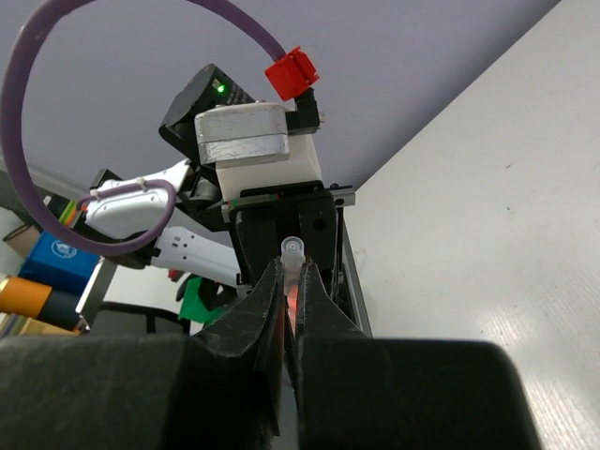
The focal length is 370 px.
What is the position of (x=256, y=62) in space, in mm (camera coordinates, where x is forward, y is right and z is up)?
(652, -91, 286)

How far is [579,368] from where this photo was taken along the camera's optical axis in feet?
1.181

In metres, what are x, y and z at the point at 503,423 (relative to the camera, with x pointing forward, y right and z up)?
(0.030, 0.016, -0.016)

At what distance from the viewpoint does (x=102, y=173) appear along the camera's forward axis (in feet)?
1.570

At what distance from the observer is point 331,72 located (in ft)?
2.232

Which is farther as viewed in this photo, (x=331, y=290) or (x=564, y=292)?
(x=564, y=292)

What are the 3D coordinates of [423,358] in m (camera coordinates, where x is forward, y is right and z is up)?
(0.033, 0.011, -0.012)

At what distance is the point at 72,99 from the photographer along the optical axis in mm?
665

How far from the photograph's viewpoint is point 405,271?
1.968 feet

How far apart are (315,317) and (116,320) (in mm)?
1771

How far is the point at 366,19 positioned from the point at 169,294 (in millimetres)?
1694

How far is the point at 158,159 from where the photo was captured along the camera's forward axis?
76.2 centimetres

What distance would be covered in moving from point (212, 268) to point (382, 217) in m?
0.337

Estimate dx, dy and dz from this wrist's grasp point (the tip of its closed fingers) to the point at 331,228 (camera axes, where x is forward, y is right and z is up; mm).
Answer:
(62, 19, 16)

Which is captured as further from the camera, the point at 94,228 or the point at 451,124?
the point at 451,124

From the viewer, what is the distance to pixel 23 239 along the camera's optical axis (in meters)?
2.457

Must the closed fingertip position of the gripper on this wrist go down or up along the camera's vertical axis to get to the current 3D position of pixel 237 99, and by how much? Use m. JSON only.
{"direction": "up", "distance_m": 0.104}

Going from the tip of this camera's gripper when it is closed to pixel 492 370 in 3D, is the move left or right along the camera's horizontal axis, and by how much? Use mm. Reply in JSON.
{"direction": "right", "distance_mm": 22}

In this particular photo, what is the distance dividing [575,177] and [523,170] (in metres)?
0.069

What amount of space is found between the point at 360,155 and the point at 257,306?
28.96 inches

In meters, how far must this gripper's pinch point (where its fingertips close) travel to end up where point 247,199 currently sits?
0.080

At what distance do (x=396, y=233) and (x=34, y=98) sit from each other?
69.5 centimetres

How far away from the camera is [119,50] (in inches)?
24.30

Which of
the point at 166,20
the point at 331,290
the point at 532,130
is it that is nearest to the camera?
the point at 331,290

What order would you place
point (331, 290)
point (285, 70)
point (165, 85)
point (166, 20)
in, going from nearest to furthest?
point (285, 70) < point (331, 290) < point (166, 20) < point (165, 85)

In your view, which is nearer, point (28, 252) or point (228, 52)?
point (228, 52)

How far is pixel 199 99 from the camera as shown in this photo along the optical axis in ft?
0.790
